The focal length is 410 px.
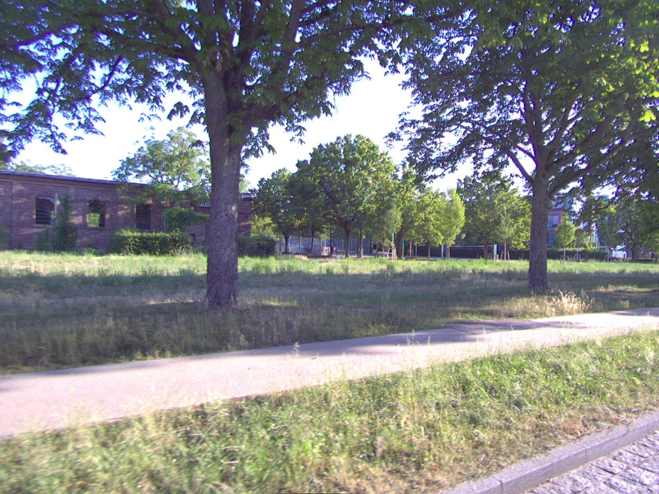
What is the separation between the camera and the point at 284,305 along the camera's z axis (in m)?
7.52

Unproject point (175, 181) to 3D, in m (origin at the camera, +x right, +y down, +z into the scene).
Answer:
(-15.28, -6.19, 39.72)

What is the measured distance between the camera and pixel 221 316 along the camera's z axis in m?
6.48

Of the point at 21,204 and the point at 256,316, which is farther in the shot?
the point at 21,204

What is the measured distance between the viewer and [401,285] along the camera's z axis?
42.6ft

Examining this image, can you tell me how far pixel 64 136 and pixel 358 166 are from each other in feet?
95.7

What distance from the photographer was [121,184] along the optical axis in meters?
38.6

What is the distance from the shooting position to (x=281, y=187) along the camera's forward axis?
47356 millimetres

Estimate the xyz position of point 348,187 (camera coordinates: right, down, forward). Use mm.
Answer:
(1859, -5729, 40440)

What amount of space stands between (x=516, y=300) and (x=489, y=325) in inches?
118

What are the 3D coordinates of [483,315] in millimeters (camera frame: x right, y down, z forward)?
(3186, 1379, 8502)

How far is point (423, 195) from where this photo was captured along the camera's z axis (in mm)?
40256

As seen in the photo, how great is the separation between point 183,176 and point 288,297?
3470 cm

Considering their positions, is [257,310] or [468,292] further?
[468,292]

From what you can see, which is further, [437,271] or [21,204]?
[21,204]

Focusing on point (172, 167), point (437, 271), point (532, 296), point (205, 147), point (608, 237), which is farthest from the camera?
point (608, 237)

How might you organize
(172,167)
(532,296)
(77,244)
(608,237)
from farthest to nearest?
(608,237)
(172,167)
(77,244)
(532,296)

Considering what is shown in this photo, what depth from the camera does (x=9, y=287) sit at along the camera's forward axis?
9.08m

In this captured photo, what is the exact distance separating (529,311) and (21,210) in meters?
42.3

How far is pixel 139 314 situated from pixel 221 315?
1.23m

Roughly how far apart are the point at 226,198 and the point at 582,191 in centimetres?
1990

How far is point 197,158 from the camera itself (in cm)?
4203

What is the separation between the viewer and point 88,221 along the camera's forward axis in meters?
39.0
